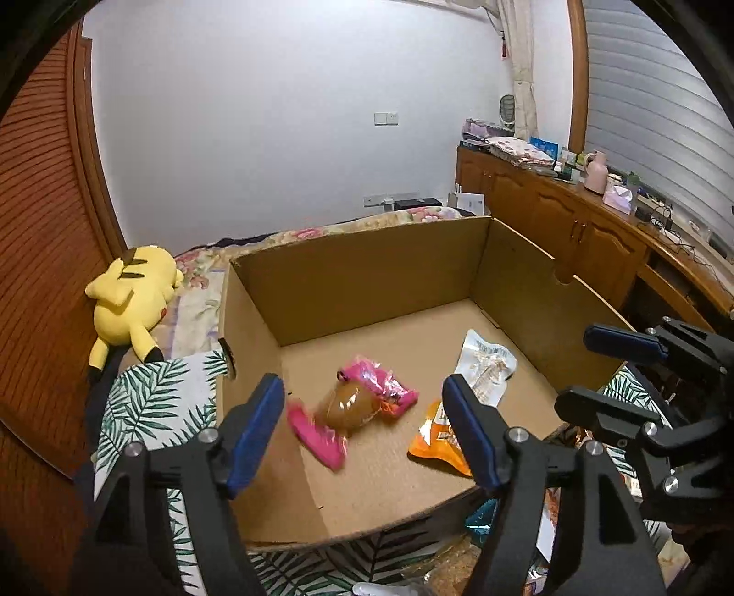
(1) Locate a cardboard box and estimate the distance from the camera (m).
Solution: (367, 275), 0.30 m
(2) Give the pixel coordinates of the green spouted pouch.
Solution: This image doesn't seem to have a green spouted pouch in it.
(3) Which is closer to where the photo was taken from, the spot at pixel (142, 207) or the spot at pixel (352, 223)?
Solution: The spot at pixel (352, 223).
